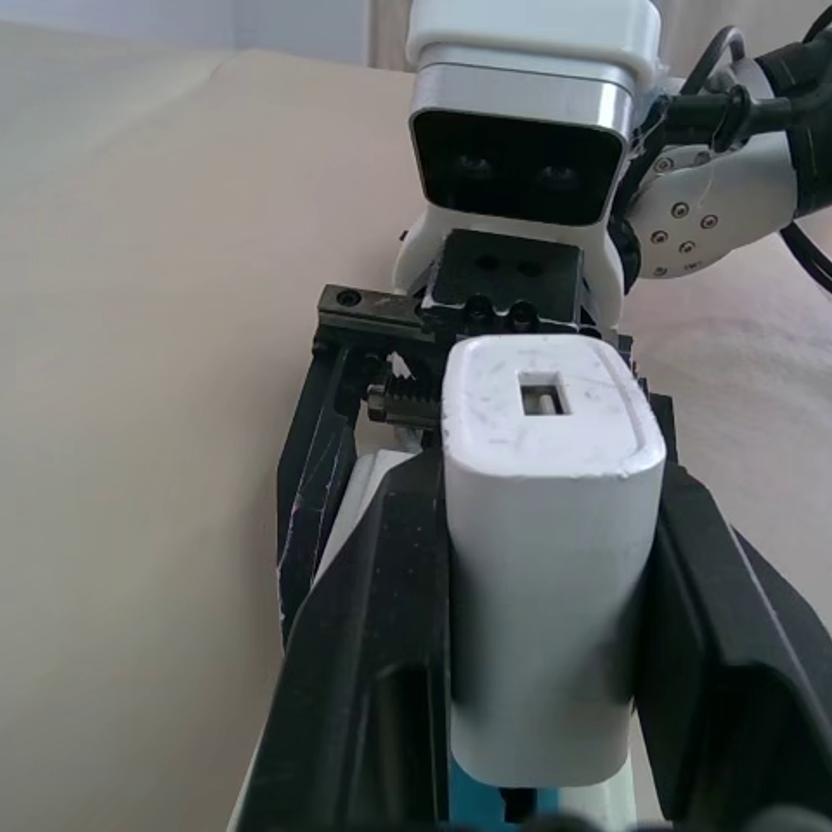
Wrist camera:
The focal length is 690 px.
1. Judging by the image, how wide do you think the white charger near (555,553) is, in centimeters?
Approximately 2.0 centimeters.
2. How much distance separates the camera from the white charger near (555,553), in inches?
2.6 inches or so.
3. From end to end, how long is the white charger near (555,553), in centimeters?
Around 5.4 centimeters, longest side.
